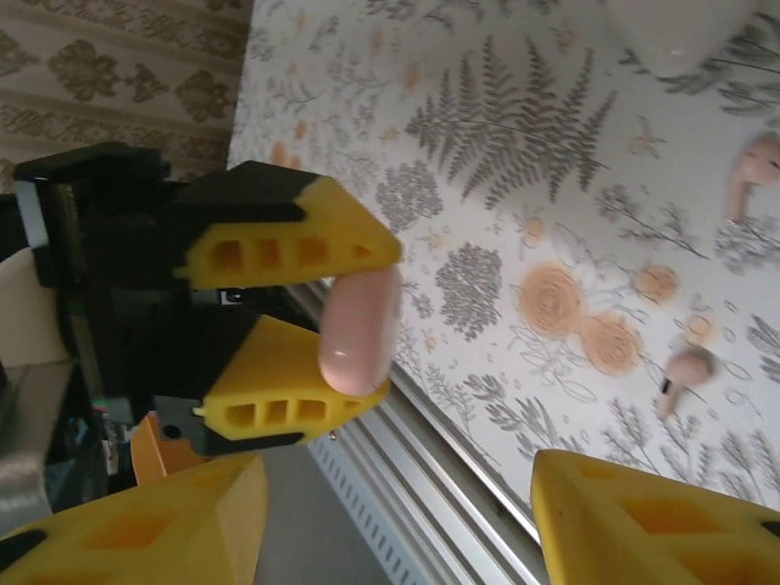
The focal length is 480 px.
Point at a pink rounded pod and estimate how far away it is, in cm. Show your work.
Location: (358, 323)
Edges: (354, 395), (363, 272)
Apparent size = sqrt((363 - 354)**2 + (395 - 272)**2) = 123 px
Actual size ~ 4.0 cm
Depth = focal length * actual size / apparent size = 480 * 4.0 / 123 = 15.6 cm
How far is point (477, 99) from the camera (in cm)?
29.8
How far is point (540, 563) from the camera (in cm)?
27.9
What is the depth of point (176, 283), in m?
0.134
